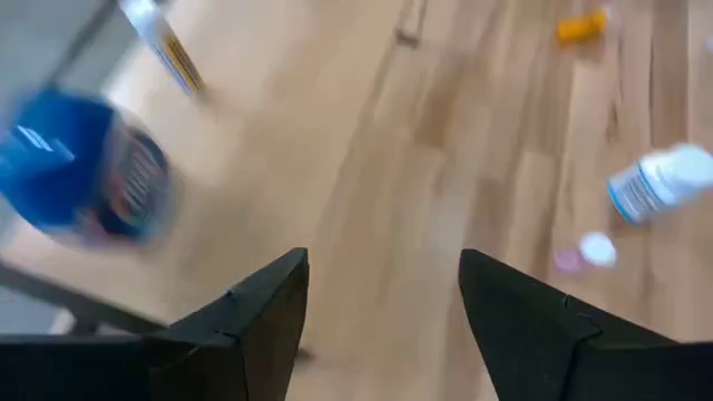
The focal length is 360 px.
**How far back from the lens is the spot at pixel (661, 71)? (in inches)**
About 17.6 inches from the camera.

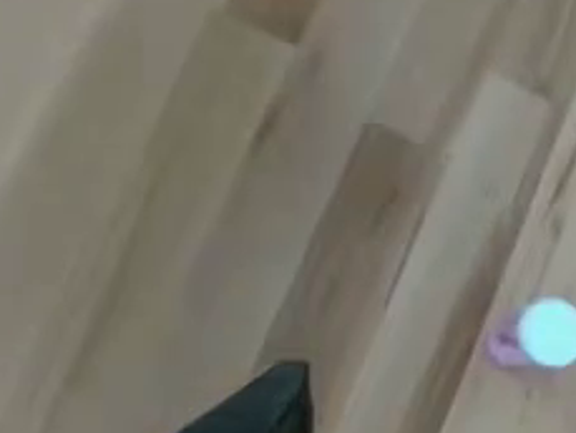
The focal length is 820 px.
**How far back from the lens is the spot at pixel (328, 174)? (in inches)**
About 15.0 inches from the camera.

